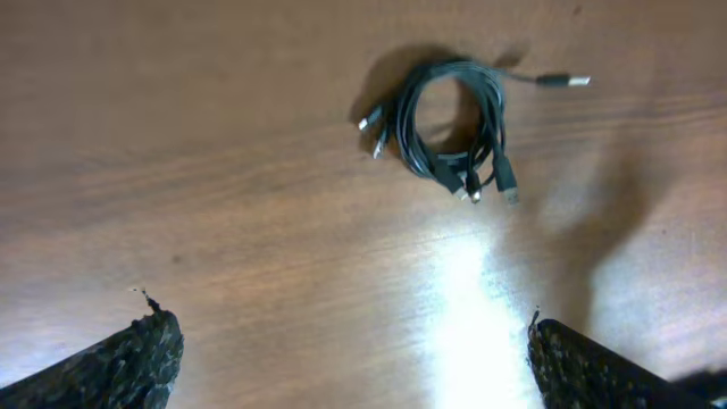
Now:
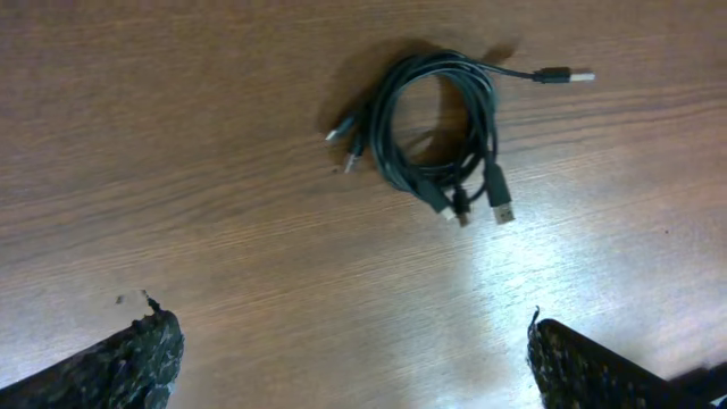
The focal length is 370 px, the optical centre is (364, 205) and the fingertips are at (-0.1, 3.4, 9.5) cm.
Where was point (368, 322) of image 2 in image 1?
[387, 297]
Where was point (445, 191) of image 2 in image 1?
[460, 175]
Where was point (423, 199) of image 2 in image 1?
[440, 182]
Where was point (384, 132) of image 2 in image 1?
[408, 123]
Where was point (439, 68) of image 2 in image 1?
[455, 72]
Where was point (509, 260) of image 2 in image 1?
[515, 248]
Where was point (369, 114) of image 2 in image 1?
[395, 107]
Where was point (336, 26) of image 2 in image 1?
[369, 33]
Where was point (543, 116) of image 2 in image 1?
[546, 118]
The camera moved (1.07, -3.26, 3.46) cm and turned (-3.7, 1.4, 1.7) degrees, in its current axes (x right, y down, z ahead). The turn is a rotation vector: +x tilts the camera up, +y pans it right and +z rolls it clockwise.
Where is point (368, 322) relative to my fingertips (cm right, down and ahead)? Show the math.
In image 1: (387, 297)
Lens distortion: small
With the camera's turn undone = (387, 297) rotated by (3.7, -1.4, -1.7) degrees = (380, 271)
Parallax in y = 271 − 322 = -51 px
Pixels from centre = 271 − 205 = 66 px
Depth = (focal length × move down − pixels from centre × move ahead) / parallax = (370 × (-3.26) − 66 × 3.46) / (-51) = (-1206.2 − 228.36) / (-51) = -1434.56 / (-51) = 28.1 cm
Right of the camera = (x − centre x) × depth / focal length = (368 − 364) × 28.1 / 370 = 0.3 cm
Down from the camera = (y − centre y) × depth / focal length = (322 − 205) × 28.1 / 370 = 8.9 cm
Offset = (right, down, depth) − fingertips = (0.3, 8.9, 28.1) − (-0.1, 3.4, 9.5) = (0.4, 5.5, 18.6) cm
Would closing now pinch that exact spot? no
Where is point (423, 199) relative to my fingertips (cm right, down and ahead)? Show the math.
In image 1: (440, 182)
Lens distortion: small
With the camera's turn undone = (440, 182) rotated by (3.7, -1.4, -1.7) degrees = (430, 156)
Parallax in y = 156 − 199 = -43 px
Pixels from centre = 156 − 205 = -49 px
Depth = (focal length × move down − pixels from centre × move ahead) / parallax = (370 × (-3.26) − (-49) × 3.46) / (-43) = (-1206.2 − (-169.54)) / (-43) = -1036.66 / (-43) = 24.1 cm
Right of the camera = (x − centre x) × depth / focal length = (423 − 364) × 24.1 / 370 = 3.8 cm
Down from the camera = (y − centre y) × depth / focal length = (199 − 205) × 24.1 / 370 = -0.4 cm
Offset = (right, down, depth) − fingertips = (3.8, -0.4, 24.1) − (-0.1, 3.4, 9.5) = (3.9, -3.8, 14.6) cm
Would closing now pinch that exact spot? no
